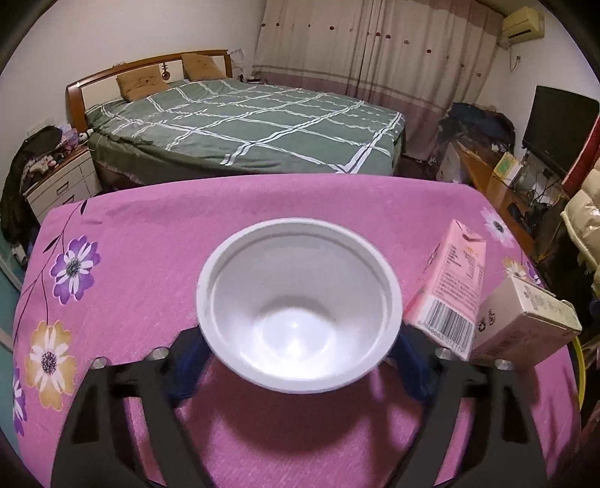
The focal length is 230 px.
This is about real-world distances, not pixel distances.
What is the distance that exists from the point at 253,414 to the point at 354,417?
5.4cm

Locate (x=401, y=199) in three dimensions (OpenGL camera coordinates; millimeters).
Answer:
(109, 51, -222)

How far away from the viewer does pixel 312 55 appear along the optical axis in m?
2.13

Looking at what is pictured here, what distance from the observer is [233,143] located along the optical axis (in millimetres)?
730

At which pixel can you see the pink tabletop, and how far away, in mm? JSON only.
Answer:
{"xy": [149, 262], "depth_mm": 144}

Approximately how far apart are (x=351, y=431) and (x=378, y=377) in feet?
0.12

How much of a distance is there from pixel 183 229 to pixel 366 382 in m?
0.17

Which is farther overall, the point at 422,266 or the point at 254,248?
the point at 422,266

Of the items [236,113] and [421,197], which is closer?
[421,197]

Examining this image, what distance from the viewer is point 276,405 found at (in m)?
0.10

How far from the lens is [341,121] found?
3.539 feet

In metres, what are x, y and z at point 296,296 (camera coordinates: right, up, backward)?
(-0.001, -0.026, -0.120)

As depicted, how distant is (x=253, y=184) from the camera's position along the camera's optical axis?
204mm

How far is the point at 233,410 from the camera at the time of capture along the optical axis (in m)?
0.10

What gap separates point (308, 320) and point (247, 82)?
3347 millimetres

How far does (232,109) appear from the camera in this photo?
1.14 m

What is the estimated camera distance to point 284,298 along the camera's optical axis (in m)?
0.12

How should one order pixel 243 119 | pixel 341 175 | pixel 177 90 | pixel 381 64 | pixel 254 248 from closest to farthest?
1. pixel 254 248
2. pixel 341 175
3. pixel 243 119
4. pixel 177 90
5. pixel 381 64
